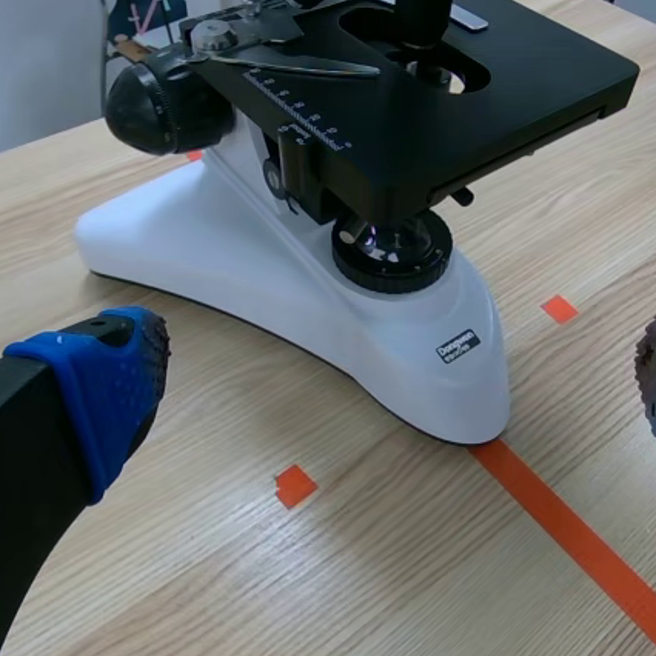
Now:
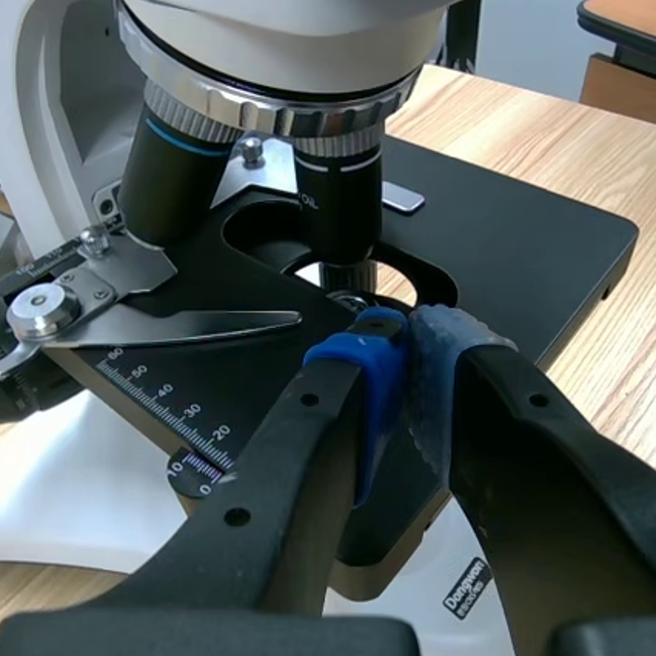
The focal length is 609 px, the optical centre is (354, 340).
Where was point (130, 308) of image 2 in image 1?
[268, 48]
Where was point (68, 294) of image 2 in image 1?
[230, 29]
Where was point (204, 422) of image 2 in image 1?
[305, 111]
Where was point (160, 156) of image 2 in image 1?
out of view
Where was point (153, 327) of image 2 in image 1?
[282, 60]
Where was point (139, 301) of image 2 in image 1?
[275, 46]
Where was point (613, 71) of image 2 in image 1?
out of view
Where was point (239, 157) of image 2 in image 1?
out of view
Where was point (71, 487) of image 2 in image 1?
[182, 227]
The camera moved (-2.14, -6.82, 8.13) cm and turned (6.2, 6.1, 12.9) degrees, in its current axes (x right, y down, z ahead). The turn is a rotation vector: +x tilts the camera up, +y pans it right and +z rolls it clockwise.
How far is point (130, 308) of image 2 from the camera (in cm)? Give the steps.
Match in image 1: (268, 48)
Lens distortion: small
With the camera's turn undone = (268, 48) rotated by (-6.2, -6.1, -12.9) degrees = (151, 151)
Shift in y = 151 - 308 = -157 px
Pixels from centre = 151 - 340 = -189 px
Depth = (focal length * move down - pixels from centre * move ahead) / shift = (609 * (-6.82) - (-189) * 8.13) / (-157) = (-4153.38 - (-1536.57)) / (-157) = -2616.81 / (-157) = 16.7 cm
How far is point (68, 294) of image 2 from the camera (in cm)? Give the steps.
Match in image 1: (230, 29)
Lens distortion: small
With the camera's turn undone = (230, 29) rotated by (-6.2, -6.1, -12.9) degrees = (109, 140)
Shift in y = 140 - 294 = -154 px
Pixels from centre = 140 - 340 = -200 px
Depth = (focal length * move down - pixels from centre * move ahead) / shift = (609 * (-6.82) - (-200) * 8.13) / (-154) = (-4153.38 - (-1626)) / (-154) = -2527.38 / (-154) = 16.4 cm
